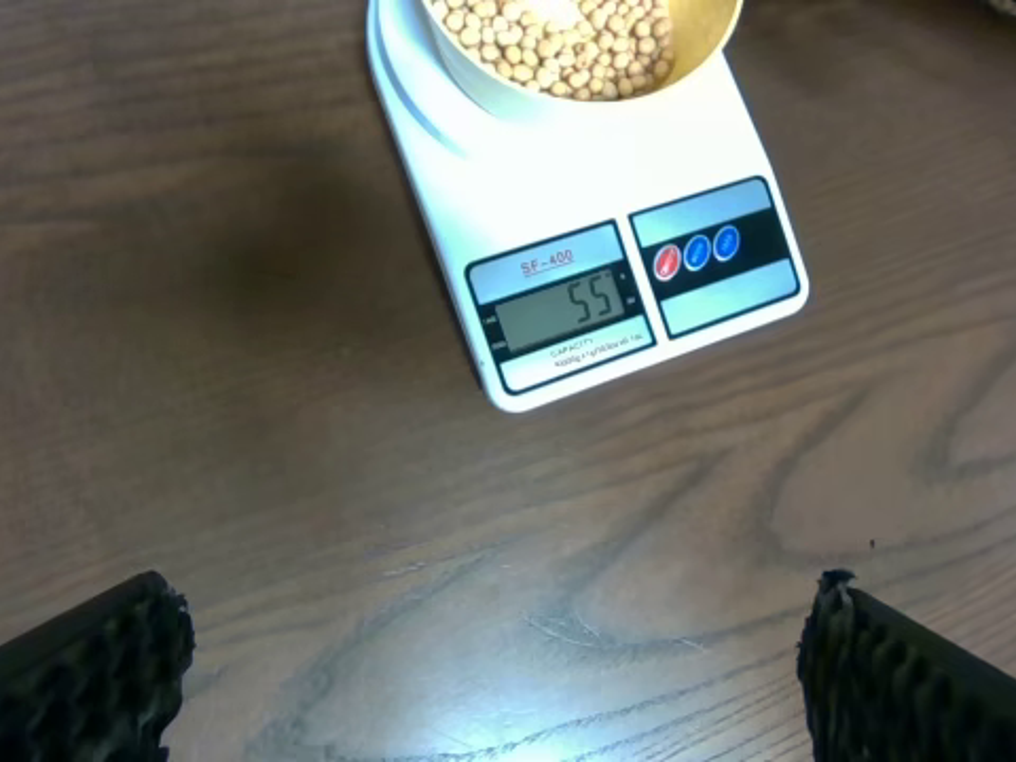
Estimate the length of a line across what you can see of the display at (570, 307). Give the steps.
Real size: about 5.1 cm
Opposite edges: (503, 330), (617, 291)
Size in pixels = sqrt((617 - 503)^2 + (330 - 291)^2) = 120 px
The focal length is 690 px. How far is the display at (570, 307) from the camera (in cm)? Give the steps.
Distance = focal length * real size / size in pixels = 690 * 5.1 / 120 = 29.3 cm
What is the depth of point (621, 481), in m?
0.289
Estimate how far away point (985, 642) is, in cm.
30.5
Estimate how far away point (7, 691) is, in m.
0.066
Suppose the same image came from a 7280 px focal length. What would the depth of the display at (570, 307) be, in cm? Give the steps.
Distance = focal length * real size / size in pixels = 7280 * 5.1 / 120 = 309.4 cm
